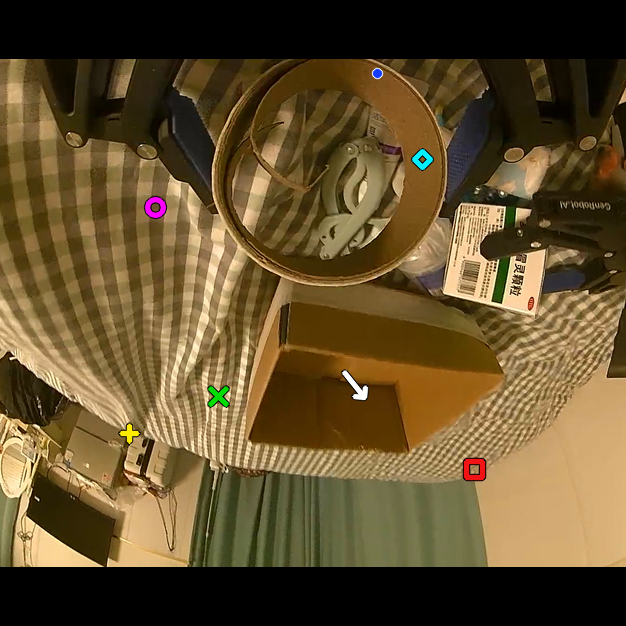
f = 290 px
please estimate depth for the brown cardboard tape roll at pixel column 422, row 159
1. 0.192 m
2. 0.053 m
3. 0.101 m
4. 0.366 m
3
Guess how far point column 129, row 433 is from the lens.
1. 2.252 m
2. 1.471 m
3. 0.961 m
2
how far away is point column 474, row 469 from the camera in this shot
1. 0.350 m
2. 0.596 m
2
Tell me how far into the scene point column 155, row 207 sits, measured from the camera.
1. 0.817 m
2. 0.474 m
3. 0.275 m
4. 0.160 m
4
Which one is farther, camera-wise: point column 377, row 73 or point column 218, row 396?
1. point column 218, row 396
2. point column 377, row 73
1
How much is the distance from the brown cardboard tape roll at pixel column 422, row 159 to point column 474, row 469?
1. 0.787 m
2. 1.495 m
1
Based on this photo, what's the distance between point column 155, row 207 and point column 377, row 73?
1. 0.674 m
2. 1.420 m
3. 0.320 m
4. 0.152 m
4
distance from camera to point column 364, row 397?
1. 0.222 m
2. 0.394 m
2
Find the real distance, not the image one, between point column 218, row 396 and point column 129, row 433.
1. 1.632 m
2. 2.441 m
1
